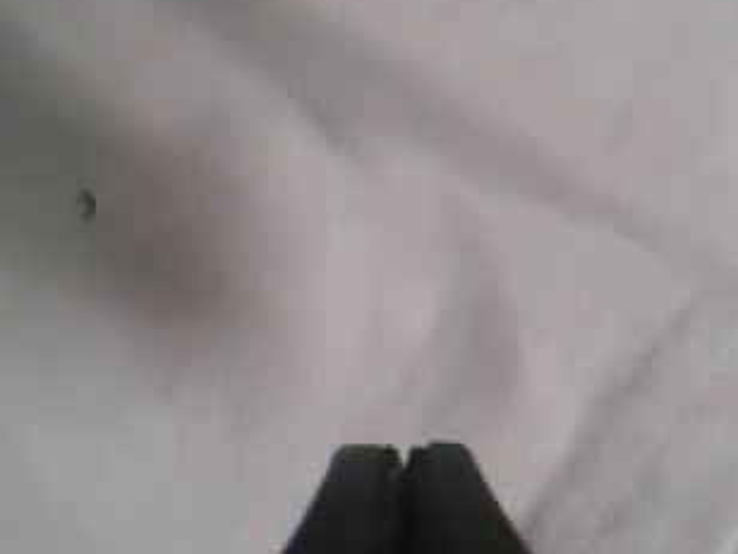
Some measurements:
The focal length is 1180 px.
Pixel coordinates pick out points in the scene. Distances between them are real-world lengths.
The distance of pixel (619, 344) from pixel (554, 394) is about 1.1 cm.
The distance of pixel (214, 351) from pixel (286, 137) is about 3.0 cm.
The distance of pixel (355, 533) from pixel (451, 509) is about 0.9 cm.
